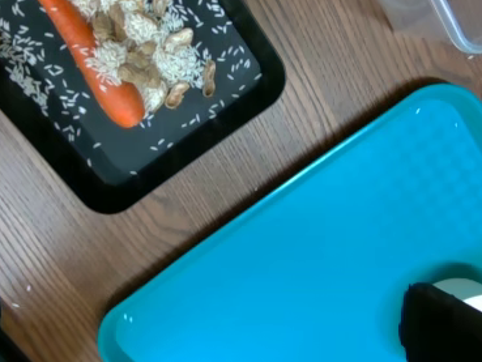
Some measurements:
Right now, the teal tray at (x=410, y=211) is 36 cm from the gripper tips.
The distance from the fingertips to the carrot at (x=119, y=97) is 25 cm.
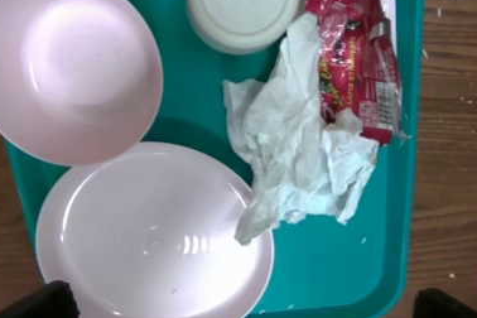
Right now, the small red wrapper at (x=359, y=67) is 22 cm from the gripper tips.
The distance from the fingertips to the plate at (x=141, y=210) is 25 cm.
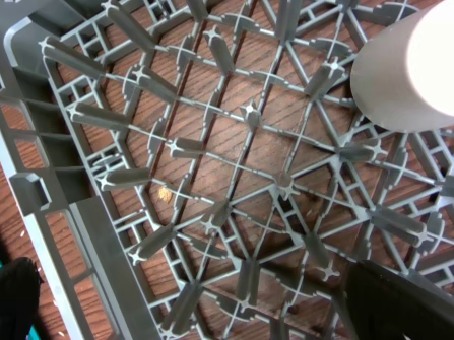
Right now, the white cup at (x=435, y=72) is 15 cm from the gripper tips.
